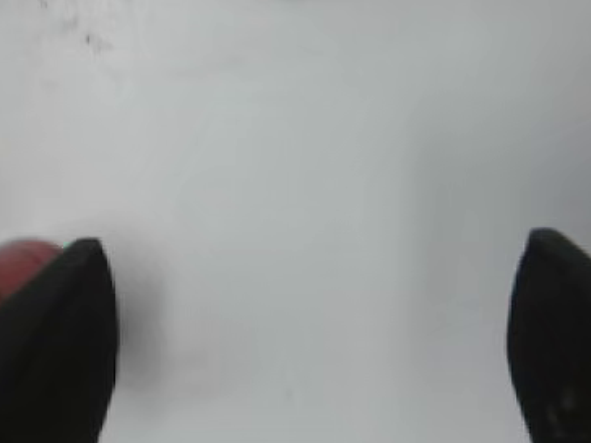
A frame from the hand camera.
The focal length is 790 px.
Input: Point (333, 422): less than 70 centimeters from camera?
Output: yes
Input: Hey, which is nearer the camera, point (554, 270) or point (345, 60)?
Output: Point (554, 270) is closest.
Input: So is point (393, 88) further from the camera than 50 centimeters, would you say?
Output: no
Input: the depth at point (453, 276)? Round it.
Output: Around 37 centimeters.
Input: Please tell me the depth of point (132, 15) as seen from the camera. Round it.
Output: Somewhere near 36 centimeters.
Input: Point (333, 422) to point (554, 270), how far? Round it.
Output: Just about 30 centimeters.
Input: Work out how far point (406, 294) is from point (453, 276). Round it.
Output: Just about 2 centimeters.
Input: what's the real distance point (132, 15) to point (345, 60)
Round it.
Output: About 10 centimeters apart.
